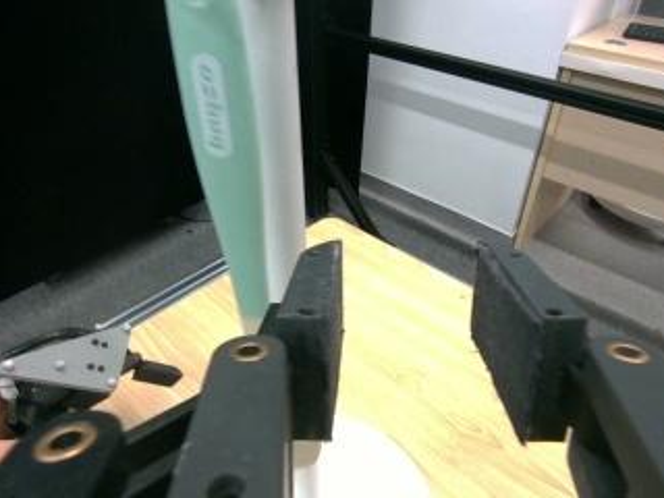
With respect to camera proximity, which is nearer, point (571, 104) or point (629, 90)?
point (571, 104)

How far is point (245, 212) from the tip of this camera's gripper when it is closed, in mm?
43

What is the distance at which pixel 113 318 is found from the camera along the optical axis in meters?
1.413

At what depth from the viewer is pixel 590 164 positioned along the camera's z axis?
130.1 cm

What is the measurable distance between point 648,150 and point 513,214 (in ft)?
1.501

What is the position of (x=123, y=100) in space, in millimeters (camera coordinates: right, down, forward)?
(-579, -416, 1311)

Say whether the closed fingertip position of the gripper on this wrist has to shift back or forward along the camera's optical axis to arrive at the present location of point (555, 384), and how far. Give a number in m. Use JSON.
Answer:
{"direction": "back", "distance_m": 0.039}

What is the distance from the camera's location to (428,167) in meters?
1.682

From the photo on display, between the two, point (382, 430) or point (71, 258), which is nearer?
point (382, 430)

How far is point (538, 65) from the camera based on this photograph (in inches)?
49.44

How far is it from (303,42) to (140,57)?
456mm

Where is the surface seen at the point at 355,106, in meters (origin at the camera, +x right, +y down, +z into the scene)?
(0.083, -0.474, 1.503)

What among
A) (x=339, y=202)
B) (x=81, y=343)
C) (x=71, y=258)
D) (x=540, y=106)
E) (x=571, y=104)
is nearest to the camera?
(x=81, y=343)

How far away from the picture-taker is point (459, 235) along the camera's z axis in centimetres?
171.3

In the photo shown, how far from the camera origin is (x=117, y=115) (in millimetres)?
1317

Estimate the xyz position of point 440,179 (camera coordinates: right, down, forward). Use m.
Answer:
(0.412, -0.261, 1.669)

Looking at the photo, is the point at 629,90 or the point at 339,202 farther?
the point at 339,202

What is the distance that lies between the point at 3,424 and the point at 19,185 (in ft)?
3.596

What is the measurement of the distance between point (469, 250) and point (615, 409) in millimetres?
1682

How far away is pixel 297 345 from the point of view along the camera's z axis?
7.5cm

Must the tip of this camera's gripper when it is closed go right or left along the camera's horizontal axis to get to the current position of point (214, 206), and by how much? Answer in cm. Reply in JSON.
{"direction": "left", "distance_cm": 4.8}

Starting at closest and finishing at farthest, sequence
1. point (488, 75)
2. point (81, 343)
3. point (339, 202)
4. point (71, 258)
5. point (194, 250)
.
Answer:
point (81, 343) < point (488, 75) < point (71, 258) < point (194, 250) < point (339, 202)

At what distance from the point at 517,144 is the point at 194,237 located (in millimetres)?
1186

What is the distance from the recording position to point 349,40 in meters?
1.310

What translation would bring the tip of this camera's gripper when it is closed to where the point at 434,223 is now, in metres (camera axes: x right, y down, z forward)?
(0.393, -0.109, 1.659)

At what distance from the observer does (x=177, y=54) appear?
0.332ft
